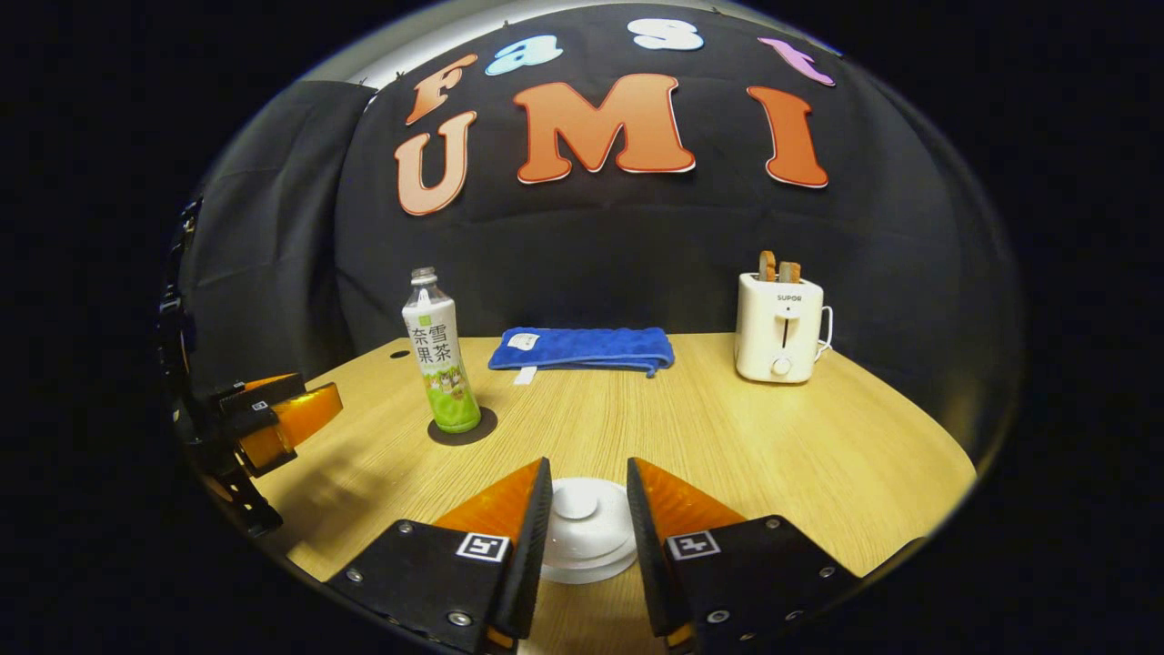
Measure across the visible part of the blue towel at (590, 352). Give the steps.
Actual size ~ 32.3 cm
Edge pixels: (495, 352), (672, 352)
Size in the image = 672 - 495 = 177 px
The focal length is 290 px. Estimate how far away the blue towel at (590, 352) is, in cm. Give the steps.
Depth = focal length * actual size / size in the image = 290 * 32.3 / 177 = 52.9 cm
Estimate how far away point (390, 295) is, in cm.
63.5
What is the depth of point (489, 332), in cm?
70.1
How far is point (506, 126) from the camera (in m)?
0.474
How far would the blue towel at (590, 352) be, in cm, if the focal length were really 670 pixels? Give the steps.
Depth = focal length * actual size / size in the image = 670 * 32.3 / 177 = 122.3 cm
